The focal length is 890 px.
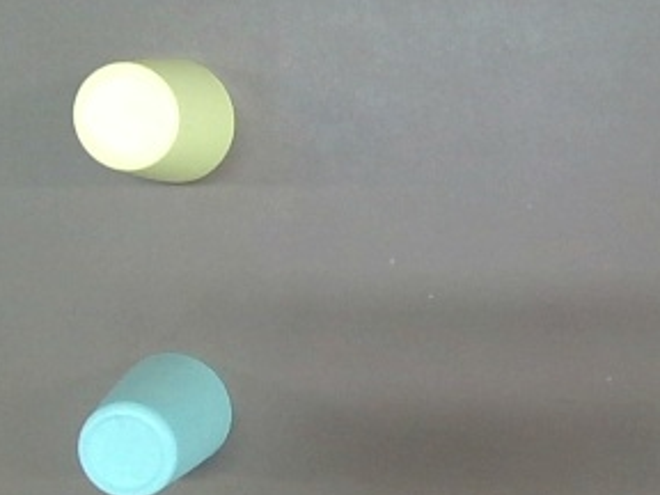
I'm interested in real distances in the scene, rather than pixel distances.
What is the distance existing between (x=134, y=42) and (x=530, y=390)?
0.326m

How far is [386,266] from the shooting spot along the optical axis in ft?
1.815

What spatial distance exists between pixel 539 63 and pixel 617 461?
0.836ft

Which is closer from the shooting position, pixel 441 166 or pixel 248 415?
pixel 441 166

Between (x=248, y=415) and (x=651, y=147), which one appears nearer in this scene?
(x=651, y=147)

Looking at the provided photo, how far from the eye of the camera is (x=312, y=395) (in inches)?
22.41

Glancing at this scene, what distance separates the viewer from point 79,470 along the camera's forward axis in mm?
598

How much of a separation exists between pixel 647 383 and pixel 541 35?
22.5 centimetres

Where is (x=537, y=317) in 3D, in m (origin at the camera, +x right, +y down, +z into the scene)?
(0.130, 0.044, 0.543)

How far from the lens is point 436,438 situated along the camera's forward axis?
56.0cm

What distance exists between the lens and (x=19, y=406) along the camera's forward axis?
1.964 feet

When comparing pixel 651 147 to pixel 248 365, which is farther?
pixel 248 365

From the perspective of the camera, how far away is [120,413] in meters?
0.488

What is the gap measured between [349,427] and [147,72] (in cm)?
25.0

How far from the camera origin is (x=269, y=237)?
1.845 ft

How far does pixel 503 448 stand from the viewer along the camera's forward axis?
0.555 meters

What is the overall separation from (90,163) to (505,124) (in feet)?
0.847

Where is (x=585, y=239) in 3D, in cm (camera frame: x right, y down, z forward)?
(15.8, -0.5, 53.4)

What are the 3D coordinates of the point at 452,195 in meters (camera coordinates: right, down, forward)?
(0.076, -0.032, 0.542)

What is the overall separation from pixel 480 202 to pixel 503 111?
0.188 feet

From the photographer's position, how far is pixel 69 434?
1.955ft
